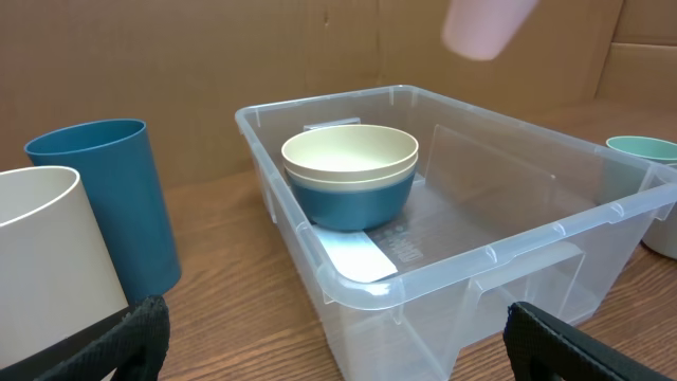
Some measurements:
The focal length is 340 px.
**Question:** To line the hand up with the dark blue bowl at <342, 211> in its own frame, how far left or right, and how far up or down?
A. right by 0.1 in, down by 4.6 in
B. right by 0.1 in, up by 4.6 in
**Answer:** A. right by 0.1 in, down by 4.6 in

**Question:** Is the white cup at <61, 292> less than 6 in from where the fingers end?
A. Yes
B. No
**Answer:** B. No

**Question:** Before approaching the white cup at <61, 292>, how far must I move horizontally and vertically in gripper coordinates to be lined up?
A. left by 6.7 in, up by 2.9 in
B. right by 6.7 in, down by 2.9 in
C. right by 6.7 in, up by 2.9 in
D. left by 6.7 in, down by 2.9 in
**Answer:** D. left by 6.7 in, down by 2.9 in

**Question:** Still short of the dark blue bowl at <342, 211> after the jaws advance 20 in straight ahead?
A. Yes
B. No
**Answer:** B. No

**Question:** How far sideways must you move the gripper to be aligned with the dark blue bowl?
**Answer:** Right by 0.1 in.

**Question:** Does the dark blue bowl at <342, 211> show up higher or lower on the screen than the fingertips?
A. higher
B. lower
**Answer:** A. higher

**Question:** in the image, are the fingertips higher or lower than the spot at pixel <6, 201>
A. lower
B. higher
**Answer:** A. lower

